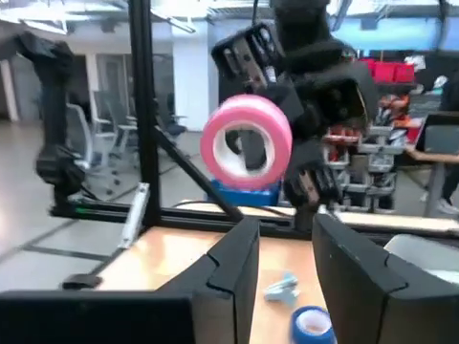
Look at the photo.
Q1. If the pink tape roll near (x=248, y=113) were perfectly sharp in this shot, would any blur on the blue tape roll near (x=312, y=331) come from it being behind the focus or in front of the focus?
A1. behind the focus

Q2. If the gripper needs to reach the blue tape roll near (x=312, y=331), does it go right or left from the camera's viewpoint?
A2. right

